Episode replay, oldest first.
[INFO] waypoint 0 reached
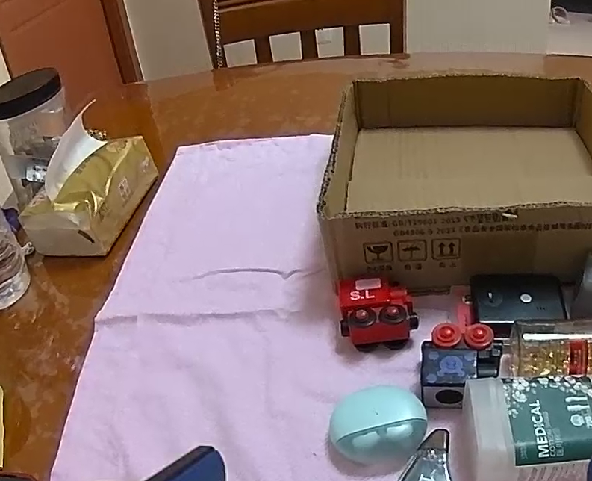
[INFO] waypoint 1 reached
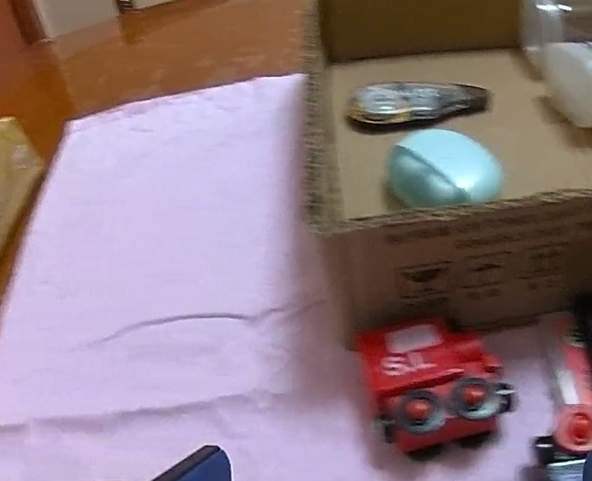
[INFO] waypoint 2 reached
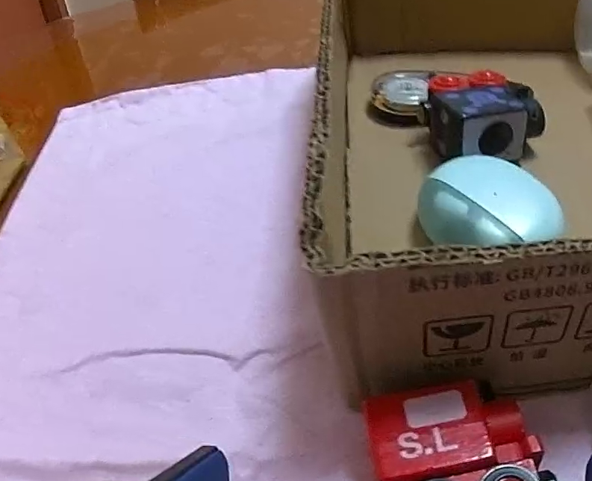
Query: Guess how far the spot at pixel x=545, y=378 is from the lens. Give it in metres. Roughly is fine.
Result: 0.17
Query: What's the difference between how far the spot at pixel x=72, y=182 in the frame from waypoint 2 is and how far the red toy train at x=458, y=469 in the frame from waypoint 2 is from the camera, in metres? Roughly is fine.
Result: 0.18
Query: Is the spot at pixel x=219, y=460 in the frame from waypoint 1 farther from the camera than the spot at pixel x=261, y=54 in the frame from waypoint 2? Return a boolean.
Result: False
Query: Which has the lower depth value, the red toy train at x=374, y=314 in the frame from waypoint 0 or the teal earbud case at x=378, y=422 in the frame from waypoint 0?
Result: teal earbud case
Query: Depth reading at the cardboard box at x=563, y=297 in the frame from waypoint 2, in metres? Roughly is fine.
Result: 0.14
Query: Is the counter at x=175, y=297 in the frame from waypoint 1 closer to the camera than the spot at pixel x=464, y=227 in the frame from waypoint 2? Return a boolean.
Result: False
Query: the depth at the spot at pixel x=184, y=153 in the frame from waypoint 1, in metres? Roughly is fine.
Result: 0.37
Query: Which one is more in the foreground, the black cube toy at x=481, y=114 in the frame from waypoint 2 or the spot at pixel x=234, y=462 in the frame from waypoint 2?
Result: spot at pixel x=234, y=462 in the frame from waypoint 2
